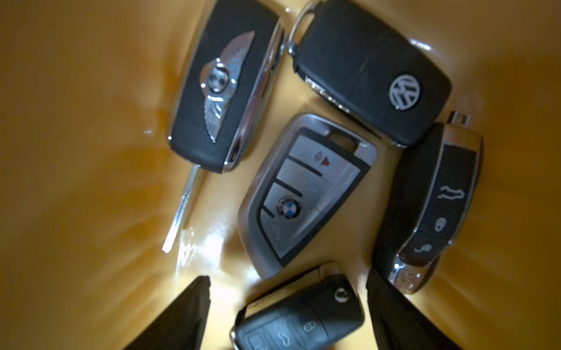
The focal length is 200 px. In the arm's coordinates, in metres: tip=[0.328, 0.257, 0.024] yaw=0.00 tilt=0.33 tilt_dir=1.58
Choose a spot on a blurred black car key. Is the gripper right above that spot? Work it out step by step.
Blurred black car key: at (300, 315)
Where the gripper would land: (285, 270)
Gap right in the picture ≈ 0.007 m
Gap up in the picture ≈ -0.012 m
Picture right, in the arm's axes = (cos(yaw), sin(yaw)) = (cos(0.00), sin(0.00)) = (1.000, 0.000)
Picture up, in the arm's axes = (-sin(yaw), cos(yaw)) = (0.000, 1.000)
Move = gap right · picture right + gap up · picture up = 0.007 · (1.000, 0.000) + (-0.012) · (0.000, 1.000) = (0.007, -0.012) m
Goal = tip + move = (0.328, 0.257) + (0.007, -0.012) = (0.335, 0.245) m
Length of the move = √(0.007² + (-0.012)²) = 0.014 m
Lined up (within 0.02 m)? 0.014 < 0.02, so yes
